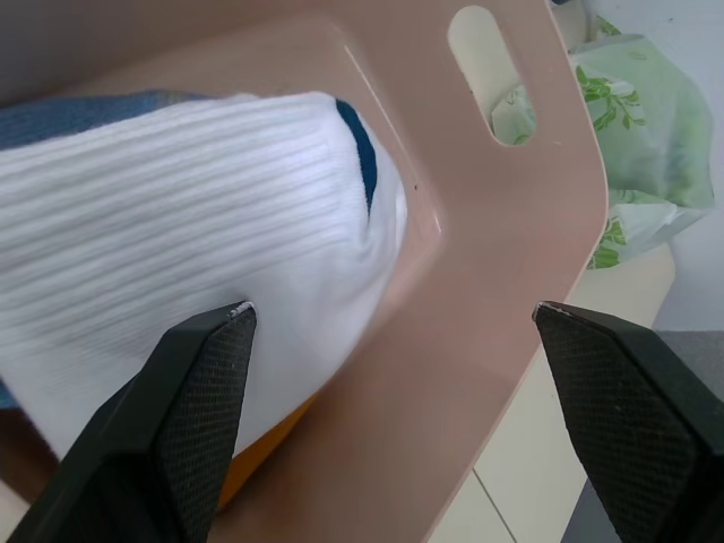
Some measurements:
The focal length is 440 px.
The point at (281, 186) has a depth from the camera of 3.9in.
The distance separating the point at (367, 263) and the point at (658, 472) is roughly 3.4in.
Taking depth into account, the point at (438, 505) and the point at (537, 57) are 7.8in apart.
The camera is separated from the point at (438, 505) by 5.0in.
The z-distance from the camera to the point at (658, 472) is 2.5in.
